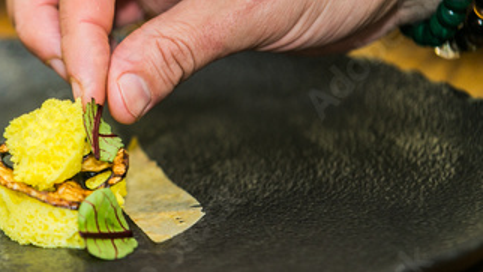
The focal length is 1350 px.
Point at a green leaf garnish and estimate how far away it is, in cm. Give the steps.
Position in the image: (105, 226)
Edges: (92, 194), (117, 257)
Size in the image = √((117 − 92)² + (257 − 194)²) = 68 px
True size ≈ 2.1 cm
Distance = focal length × true size / size in the image = 1350 × 2.1 / 68 = 41.7 cm
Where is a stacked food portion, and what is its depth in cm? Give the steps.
Position in the image: (60, 178)
Edges: (38, 108), (84, 247)
Size in the image = √((84 − 38)² + (247 − 108)²) = 146 px
True size ≈ 4.7 cm
Distance = focal length × true size / size in the image = 1350 × 4.7 / 146 = 43.5 cm
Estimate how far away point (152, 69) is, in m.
0.433
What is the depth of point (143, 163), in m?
0.492
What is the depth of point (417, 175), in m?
0.453
